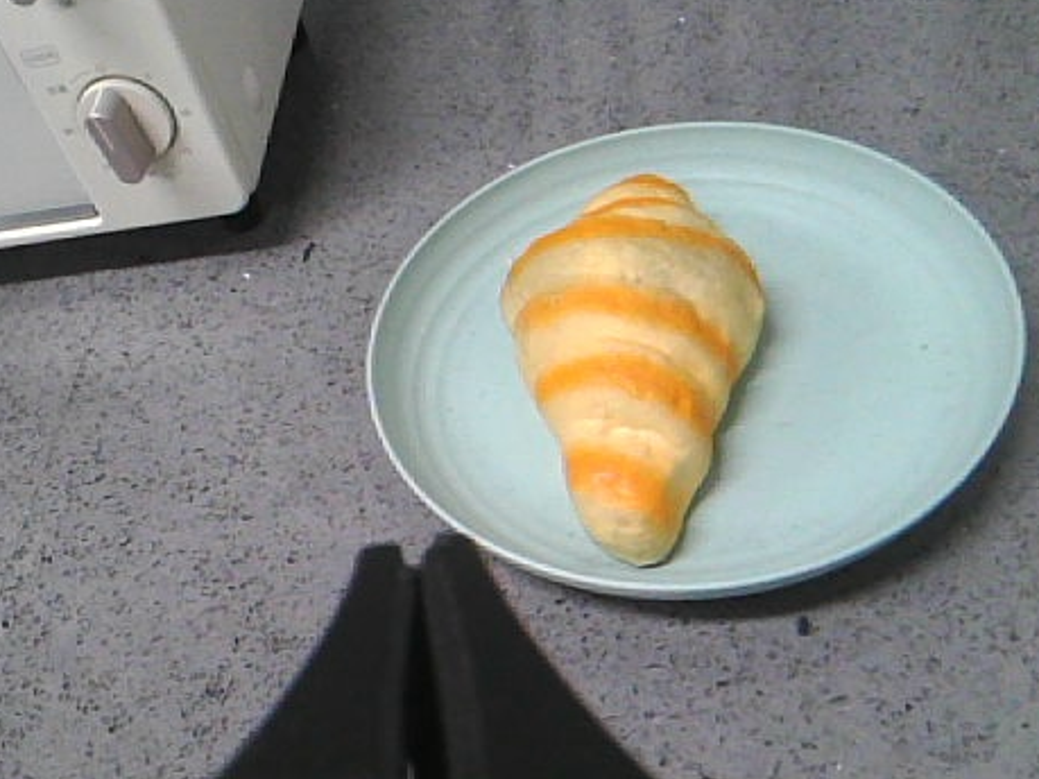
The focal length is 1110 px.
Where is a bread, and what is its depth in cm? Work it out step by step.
Location: (630, 306)
Opposite edges: (542, 411), (762, 322)
Size in pixels = sqrt((762 - 542)^2 + (411 - 322)^2) = 237 px
Actual size: about 7.5 cm
Depth = focal length * actual size / size in pixels = 1110 * 7.5 / 237 = 35.1 cm
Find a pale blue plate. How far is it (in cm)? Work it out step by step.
Location: (877, 392)
Opposite edges: (367, 362), (1022, 362)
Size in pixels = 1022 - 367 = 655 px
Actual size: about 19.6 cm
Depth = focal length * actual size / size in pixels = 1110 * 19.6 / 655 = 33.2 cm
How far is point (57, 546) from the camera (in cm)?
38.2
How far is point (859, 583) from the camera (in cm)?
30.4
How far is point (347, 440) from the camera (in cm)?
38.5
